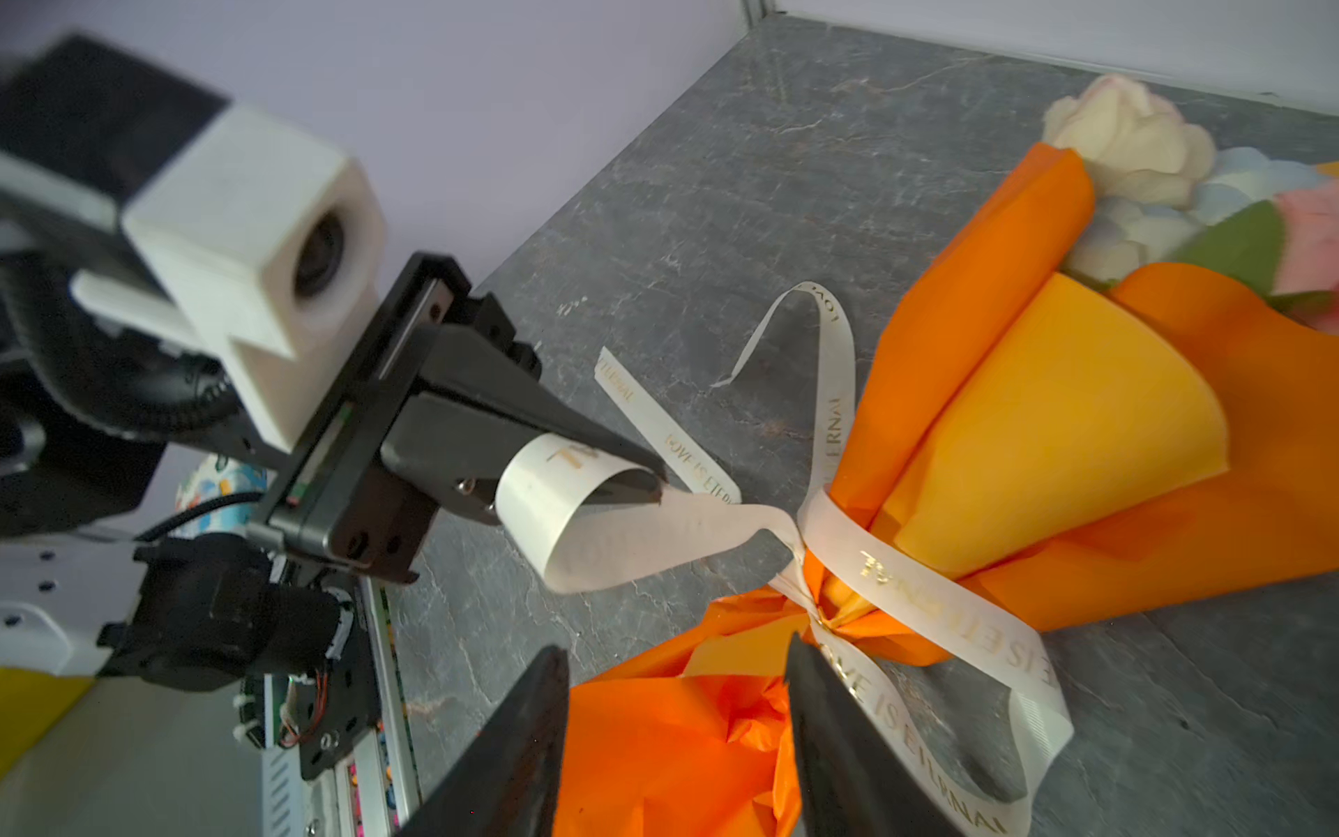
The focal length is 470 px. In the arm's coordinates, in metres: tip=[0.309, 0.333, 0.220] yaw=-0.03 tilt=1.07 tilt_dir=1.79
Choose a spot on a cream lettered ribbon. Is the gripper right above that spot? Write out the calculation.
Cream lettered ribbon: pixel (927, 594)
Going straight down, the gripper lands at: (824, 695)
Gap right in the image ≈ 0.057 m
Gap up in the image ≈ 0.033 m
Image right, in the arm's axes = (cos(yaw), sin(yaw)) = (cos(-0.03), sin(-0.03)) = (1.000, -0.030)
Image up, in the arm's axes = (-sin(yaw), cos(yaw)) = (0.030, 1.000)
Move = gap right × image right + gap up × image up = 0.057 × (1.000, -0.030) + 0.033 × (0.030, 1.000) = (0.058, 0.031) m
New position = tip + move = (0.309, 0.333) + (0.058, 0.031) = (0.367, 0.364) m
Distance to move = √(0.058² + 0.031²) = 0.066 m
Lined up (within 0.02 m)? 0.066 ≥ 0.02, so no
